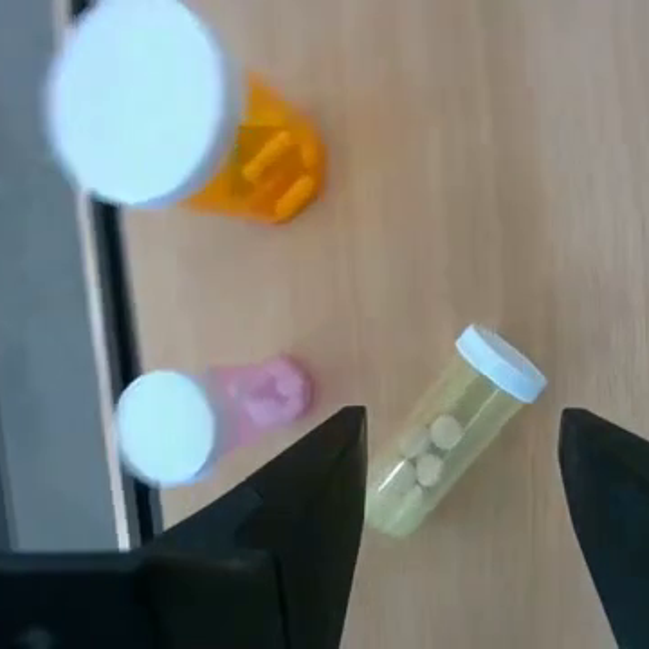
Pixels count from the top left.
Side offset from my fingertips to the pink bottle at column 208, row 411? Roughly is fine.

Estimate: 6 centimeters to the left.

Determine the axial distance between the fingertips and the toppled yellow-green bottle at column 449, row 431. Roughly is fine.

The toppled yellow-green bottle at column 449, row 431: 6 centimeters.

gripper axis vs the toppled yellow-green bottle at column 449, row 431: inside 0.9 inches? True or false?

false

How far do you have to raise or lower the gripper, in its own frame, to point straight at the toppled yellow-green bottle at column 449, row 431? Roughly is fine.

Go 4 centimeters down.

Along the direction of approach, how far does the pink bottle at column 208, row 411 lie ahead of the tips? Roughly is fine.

About 2 centimeters along the axis.

